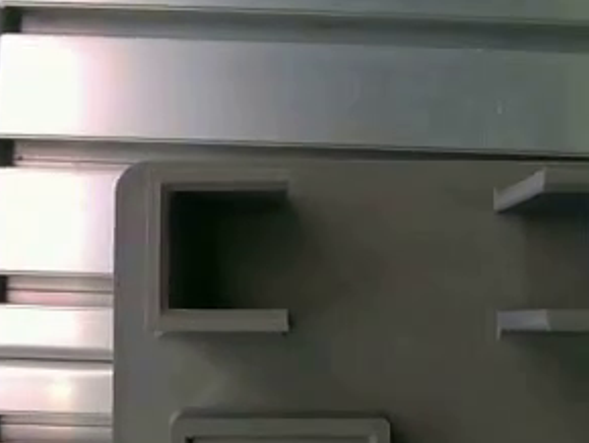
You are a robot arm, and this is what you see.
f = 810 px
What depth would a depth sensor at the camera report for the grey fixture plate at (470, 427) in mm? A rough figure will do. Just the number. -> 223
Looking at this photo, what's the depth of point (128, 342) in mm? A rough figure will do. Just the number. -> 221
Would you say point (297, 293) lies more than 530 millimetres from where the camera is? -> no
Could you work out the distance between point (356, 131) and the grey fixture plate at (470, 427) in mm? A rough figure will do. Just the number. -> 90
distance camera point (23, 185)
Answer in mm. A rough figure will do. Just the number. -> 231
